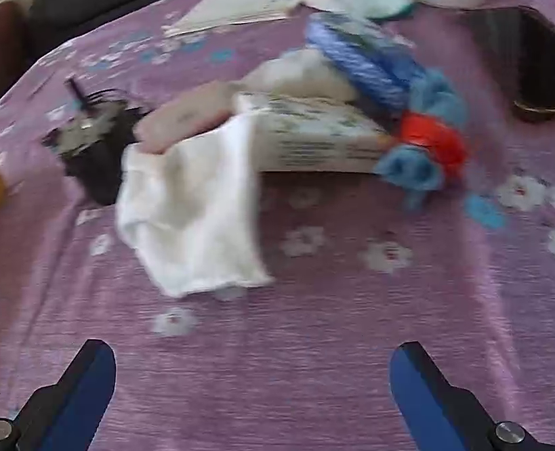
nearest pick (the spot at pixel x=520, y=307, the spot at pixel x=95, y=412) = the spot at pixel x=95, y=412
the spot at pixel x=445, y=387–the spot at pixel x=158, y=344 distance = 5.7 in
camera range to the spot at pixel x=392, y=140 = 8.5 in
the spot at pixel x=158, y=344 or the spot at pixel x=532, y=401 nearer camera = the spot at pixel x=532, y=401
closer to camera (the spot at pixel x=445, y=387 vs the spot at pixel x=306, y=164) = the spot at pixel x=445, y=387
